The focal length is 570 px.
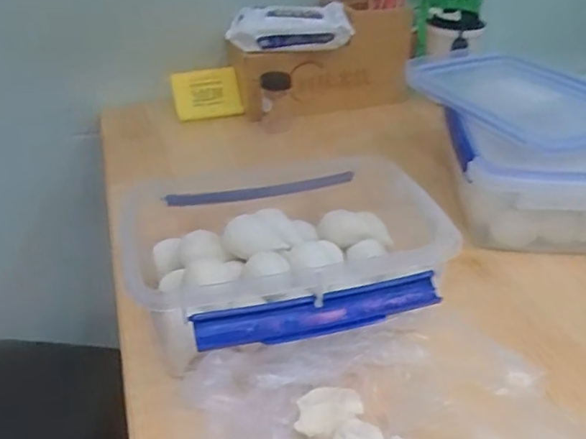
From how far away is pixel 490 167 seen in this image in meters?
0.535

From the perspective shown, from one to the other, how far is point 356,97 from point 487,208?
35.6 cm

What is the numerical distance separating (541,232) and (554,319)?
113 mm

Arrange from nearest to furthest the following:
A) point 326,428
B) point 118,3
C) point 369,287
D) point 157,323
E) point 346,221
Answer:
point 326,428 < point 369,287 < point 157,323 < point 346,221 < point 118,3

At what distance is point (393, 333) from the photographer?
16.54 inches

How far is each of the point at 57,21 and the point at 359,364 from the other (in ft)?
2.080

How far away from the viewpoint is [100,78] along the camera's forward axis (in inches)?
35.03

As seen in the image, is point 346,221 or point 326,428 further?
point 346,221

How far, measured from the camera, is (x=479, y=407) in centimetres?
36.7

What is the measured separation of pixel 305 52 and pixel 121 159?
0.336 meters

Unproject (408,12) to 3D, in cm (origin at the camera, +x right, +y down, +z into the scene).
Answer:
(17.9, -32.2, 88.2)

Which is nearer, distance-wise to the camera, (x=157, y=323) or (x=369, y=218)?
(x=157, y=323)

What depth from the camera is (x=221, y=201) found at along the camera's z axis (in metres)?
0.548

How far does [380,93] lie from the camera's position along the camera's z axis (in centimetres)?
85.0

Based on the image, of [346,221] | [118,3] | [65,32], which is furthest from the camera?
[65,32]

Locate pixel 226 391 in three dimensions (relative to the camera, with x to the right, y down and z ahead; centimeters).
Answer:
(-4.2, 11.0, 36.3)

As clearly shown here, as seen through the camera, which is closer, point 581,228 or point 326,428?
point 326,428

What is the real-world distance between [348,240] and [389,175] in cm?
7.9

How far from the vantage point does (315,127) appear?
2.826 feet

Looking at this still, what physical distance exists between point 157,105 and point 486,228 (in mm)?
532

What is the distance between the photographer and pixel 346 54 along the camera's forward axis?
2.699 feet

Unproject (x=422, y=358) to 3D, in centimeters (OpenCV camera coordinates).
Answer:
(9.7, 10.4, 42.2)

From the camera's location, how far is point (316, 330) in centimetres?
40.7
